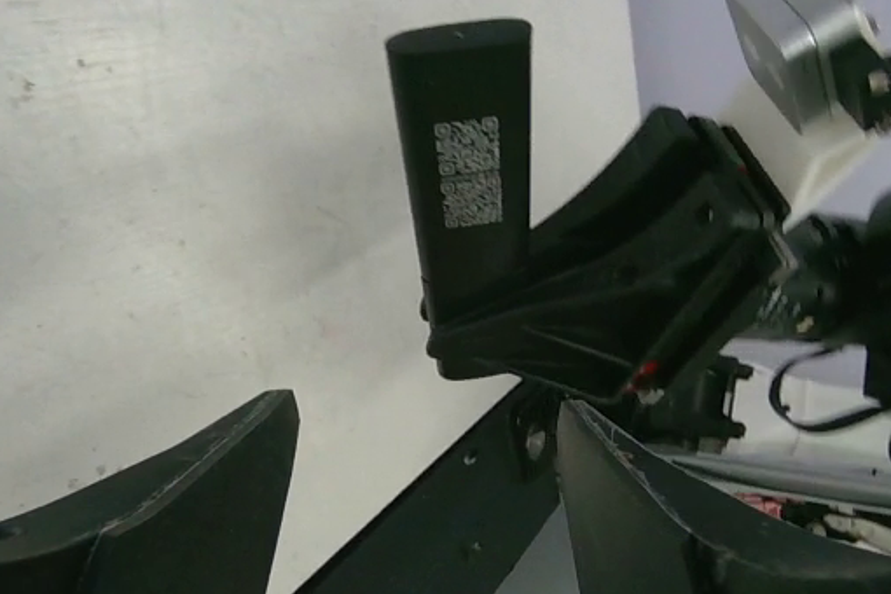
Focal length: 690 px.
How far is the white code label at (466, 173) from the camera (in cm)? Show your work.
Real size ≈ 1.7 cm
Endpoints: (440, 176), (498, 170)
Apparent size = sqrt((498 - 440)^2 + (176 - 170)^2) = 58 px
Distance from the camera = focal length * real size / apparent size = 690 * 1.7 / 58 = 20.2 cm
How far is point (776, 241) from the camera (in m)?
0.221
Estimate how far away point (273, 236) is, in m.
0.344
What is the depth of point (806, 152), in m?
0.214
